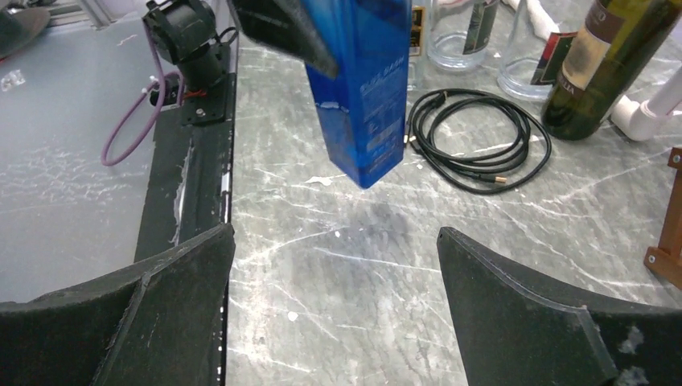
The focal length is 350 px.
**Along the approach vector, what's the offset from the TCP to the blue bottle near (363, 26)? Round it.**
5 inches

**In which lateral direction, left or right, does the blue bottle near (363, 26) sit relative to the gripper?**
Right

